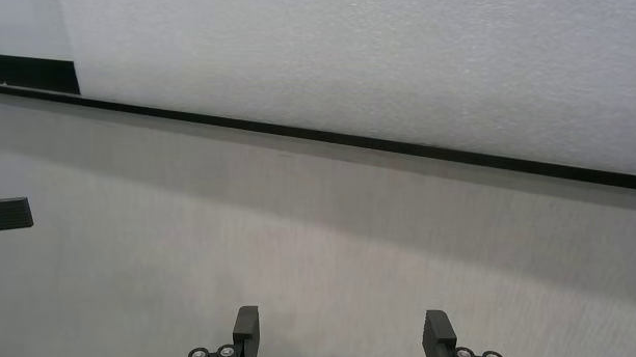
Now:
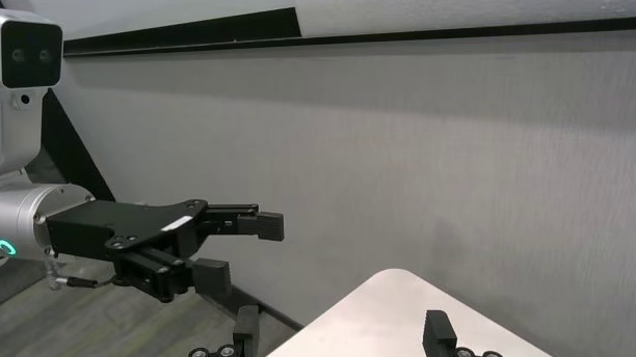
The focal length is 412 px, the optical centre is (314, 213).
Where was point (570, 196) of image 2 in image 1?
[346, 297]
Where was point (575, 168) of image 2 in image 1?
[349, 270]
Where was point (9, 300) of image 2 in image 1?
out of view
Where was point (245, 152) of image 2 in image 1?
hidden
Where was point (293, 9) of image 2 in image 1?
[71, 64]
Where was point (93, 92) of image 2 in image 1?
out of view
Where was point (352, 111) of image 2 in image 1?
[138, 186]
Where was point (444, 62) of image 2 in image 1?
[229, 150]
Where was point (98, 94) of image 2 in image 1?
out of view
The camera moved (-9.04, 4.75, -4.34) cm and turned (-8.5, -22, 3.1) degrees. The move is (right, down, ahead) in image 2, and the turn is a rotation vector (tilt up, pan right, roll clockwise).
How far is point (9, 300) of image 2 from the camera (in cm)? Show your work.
Same point in image 1: out of view, so can't triangulate
Estimated depth ~ 214.0 cm
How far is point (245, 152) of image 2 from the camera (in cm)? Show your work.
Same point in image 1: hidden, so can't triangulate
Estimated depth ~ 106.4 cm
